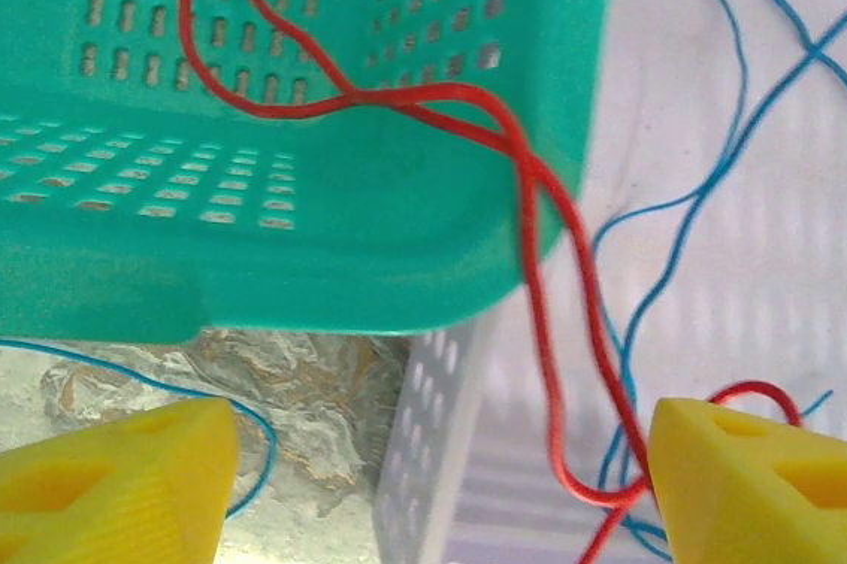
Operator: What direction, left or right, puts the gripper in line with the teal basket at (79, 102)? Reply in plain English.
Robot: To line up with the teal basket at (79, 102), the gripper must shift left.
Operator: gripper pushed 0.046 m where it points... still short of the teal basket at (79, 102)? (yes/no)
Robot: Yes
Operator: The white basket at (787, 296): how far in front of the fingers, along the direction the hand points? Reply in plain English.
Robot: The axial distance from the jaws to the white basket at (787, 296) is 0.137 m.
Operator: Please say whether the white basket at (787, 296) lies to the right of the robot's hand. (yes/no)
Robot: Yes
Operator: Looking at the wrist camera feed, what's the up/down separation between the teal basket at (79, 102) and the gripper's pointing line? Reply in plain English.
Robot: The TCP, moving up or down in the tool frame to center on the teal basket at (79, 102), needs to go 0.026 m up.
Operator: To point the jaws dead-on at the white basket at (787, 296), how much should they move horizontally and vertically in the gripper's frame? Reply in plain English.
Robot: To center the white basket at (787, 296) on the tool axis, the gripper moves 0.145 m right and 0.065 m down.
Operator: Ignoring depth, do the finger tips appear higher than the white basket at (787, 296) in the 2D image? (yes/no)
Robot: No.
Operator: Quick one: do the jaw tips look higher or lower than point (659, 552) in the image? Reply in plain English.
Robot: In the image, the jaw tips appear higher than point (659, 552).
